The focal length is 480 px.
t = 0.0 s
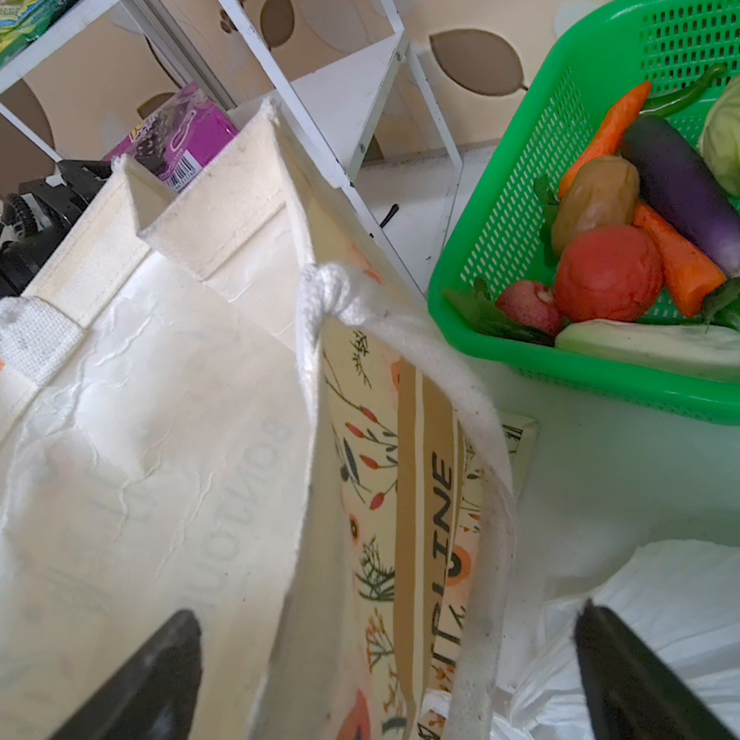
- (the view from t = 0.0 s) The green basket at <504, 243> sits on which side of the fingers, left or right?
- right
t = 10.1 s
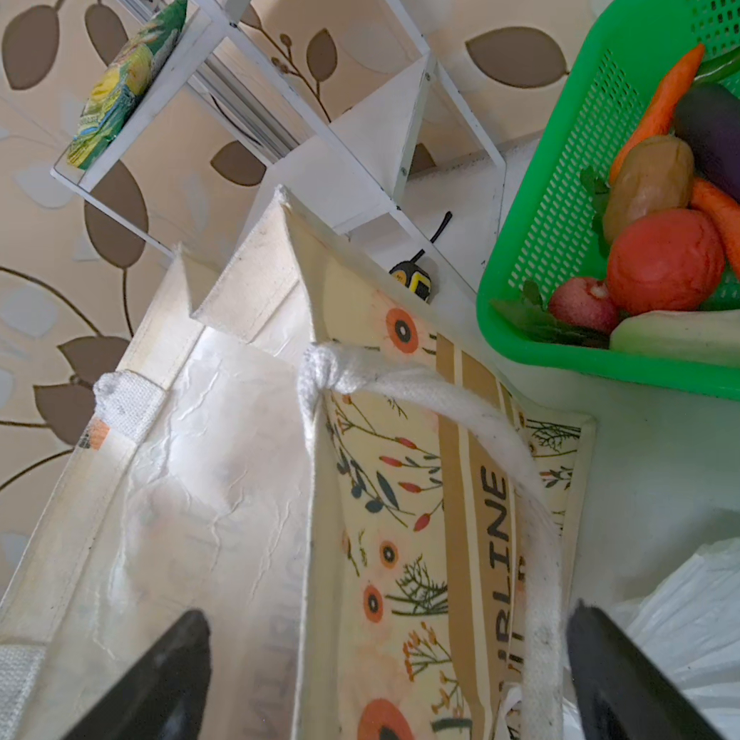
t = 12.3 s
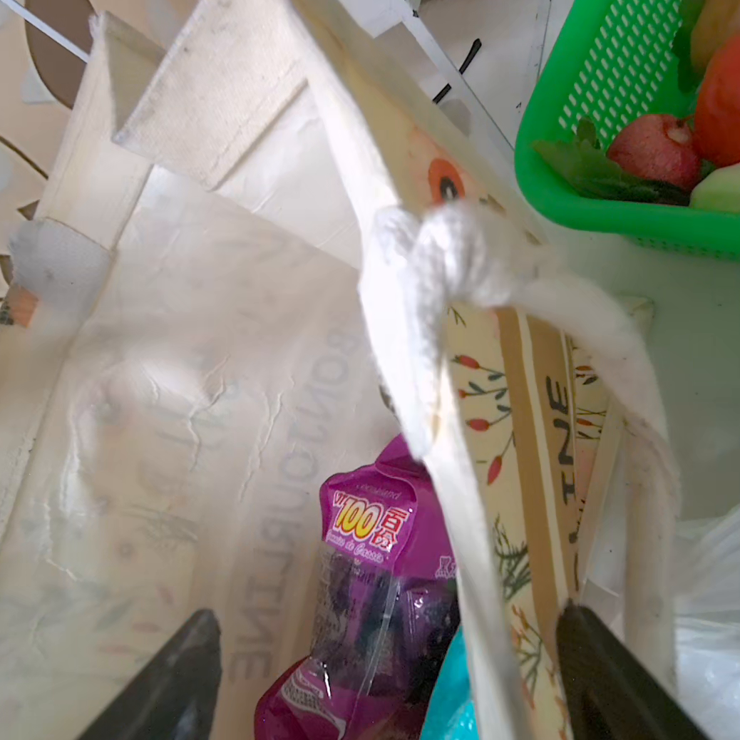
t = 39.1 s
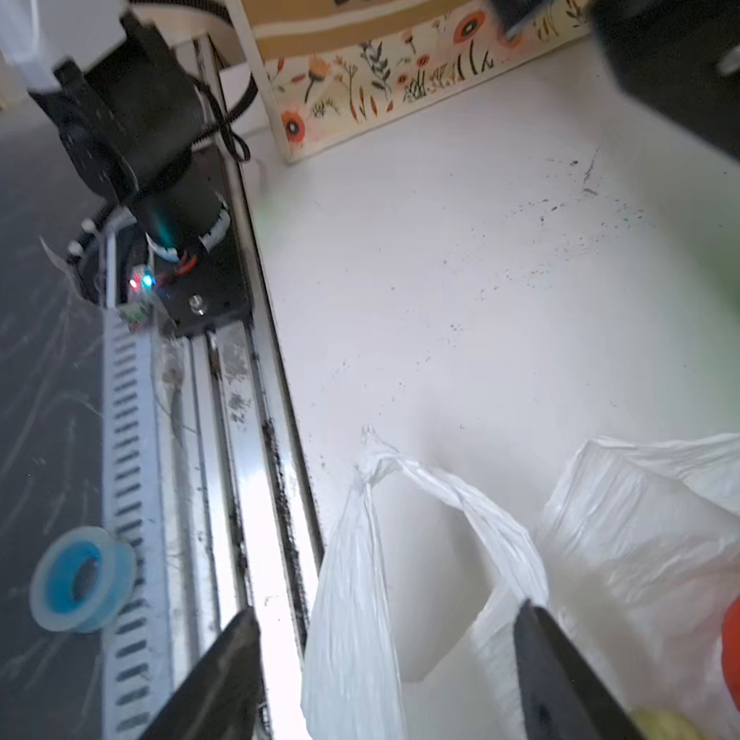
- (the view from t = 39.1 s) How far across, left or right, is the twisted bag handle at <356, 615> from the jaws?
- left 11 millimeters
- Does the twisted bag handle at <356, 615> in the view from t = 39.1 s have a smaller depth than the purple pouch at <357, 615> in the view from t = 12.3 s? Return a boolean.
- true
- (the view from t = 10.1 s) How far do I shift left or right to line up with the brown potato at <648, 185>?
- right 203 millimeters
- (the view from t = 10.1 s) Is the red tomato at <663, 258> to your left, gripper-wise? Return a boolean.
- false
